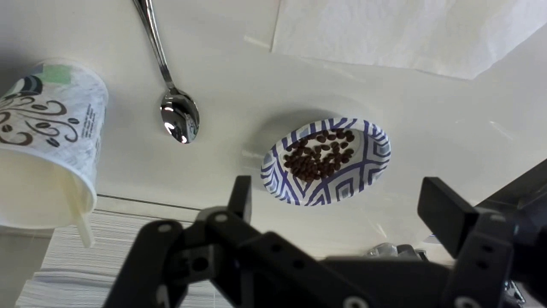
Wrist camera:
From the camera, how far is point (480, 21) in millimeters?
283 mm.
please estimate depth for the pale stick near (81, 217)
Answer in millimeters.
233 mm.
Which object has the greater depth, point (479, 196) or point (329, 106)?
Point (479, 196).
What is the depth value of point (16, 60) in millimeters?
257 mm.
